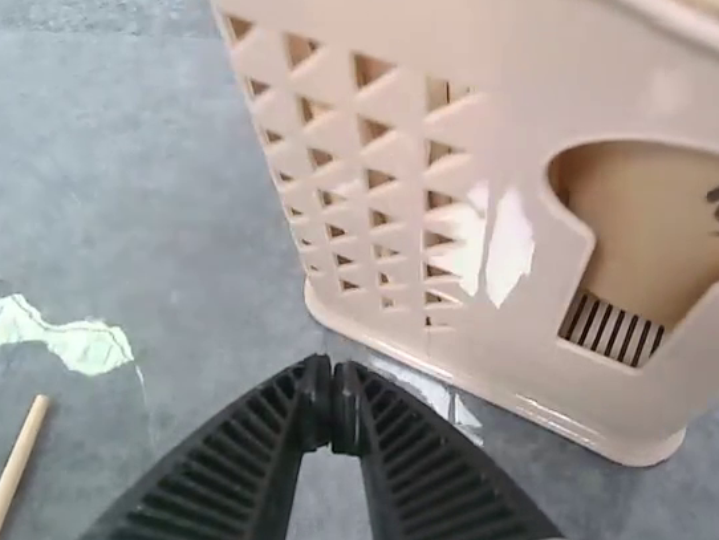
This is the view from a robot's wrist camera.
The camera depth at the point at (53, 499) is 20.3cm.
The camera sees the point at (349, 101) at a depth of 12.4cm.
Between the point at (61, 520) and the point at (561, 244), the distance is 18.1cm.
The point at (61, 520) lies at roughly 19.9cm from the camera.
